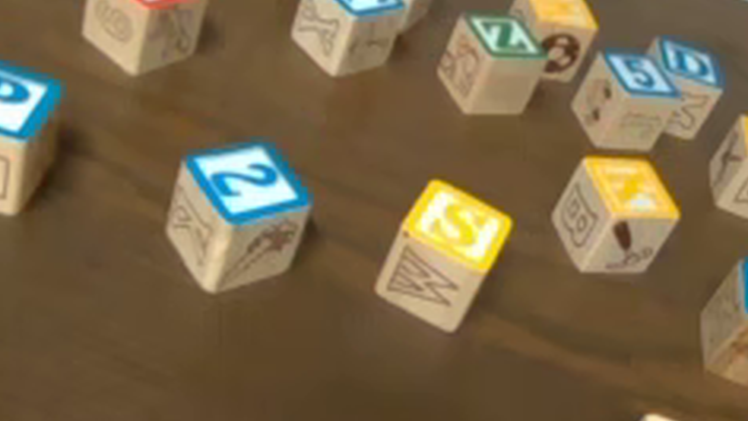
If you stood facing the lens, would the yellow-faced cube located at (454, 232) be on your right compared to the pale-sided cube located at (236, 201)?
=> no
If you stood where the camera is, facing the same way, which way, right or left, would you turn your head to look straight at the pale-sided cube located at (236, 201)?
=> left
